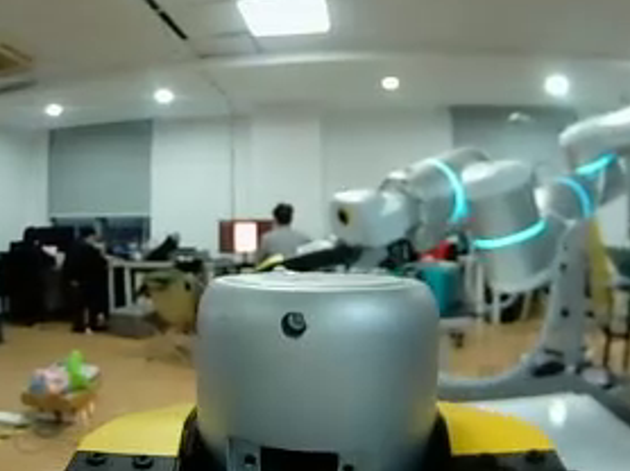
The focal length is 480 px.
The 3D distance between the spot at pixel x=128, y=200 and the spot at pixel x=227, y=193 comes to 4.0 feet.
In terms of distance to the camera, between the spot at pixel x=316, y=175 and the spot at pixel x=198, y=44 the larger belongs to the spot at pixel x=316, y=175.
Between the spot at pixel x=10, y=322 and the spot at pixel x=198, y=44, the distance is 12.4 feet.
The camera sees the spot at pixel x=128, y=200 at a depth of 17.4 feet.
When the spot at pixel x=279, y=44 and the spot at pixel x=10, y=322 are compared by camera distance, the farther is the spot at pixel x=10, y=322.
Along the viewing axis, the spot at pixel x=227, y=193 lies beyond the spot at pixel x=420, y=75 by 3.1 feet.
